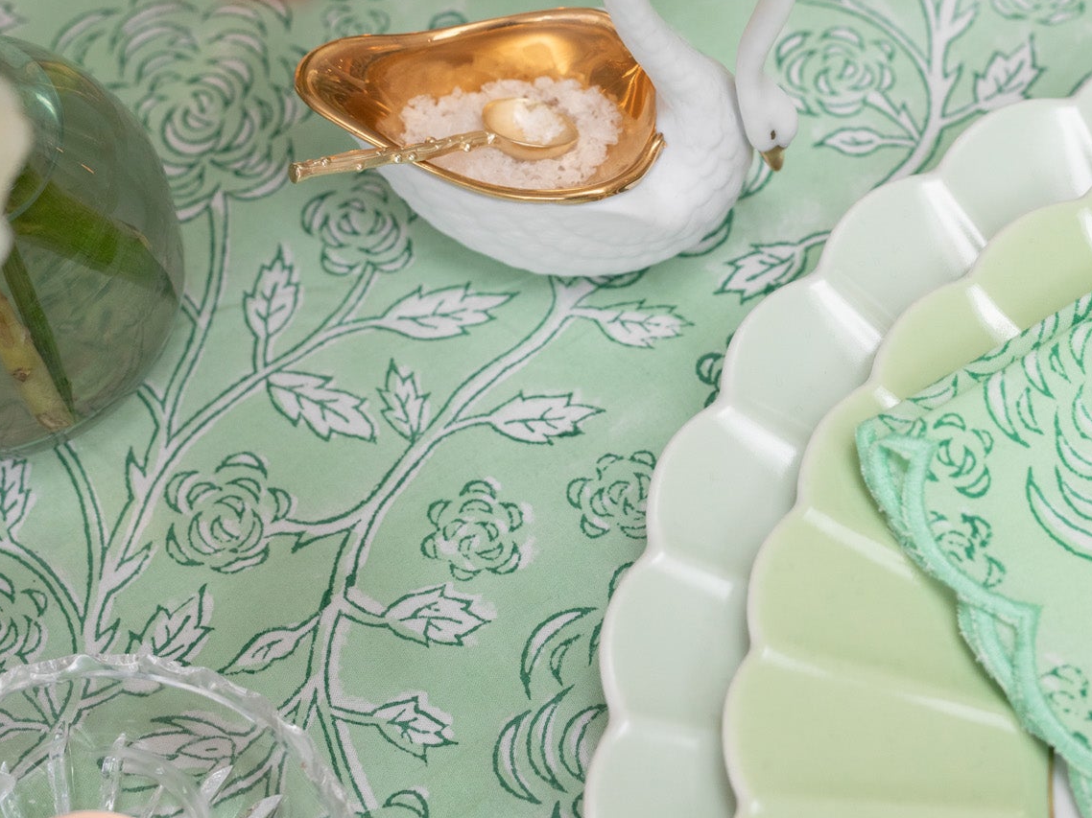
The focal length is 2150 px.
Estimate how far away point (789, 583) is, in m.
0.387
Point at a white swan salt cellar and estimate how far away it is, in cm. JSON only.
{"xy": [613, 58], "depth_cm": 45.8}
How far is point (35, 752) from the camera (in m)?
0.404
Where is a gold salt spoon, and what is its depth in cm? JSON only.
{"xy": [457, 143], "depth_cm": 43.5}
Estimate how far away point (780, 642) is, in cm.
38.2
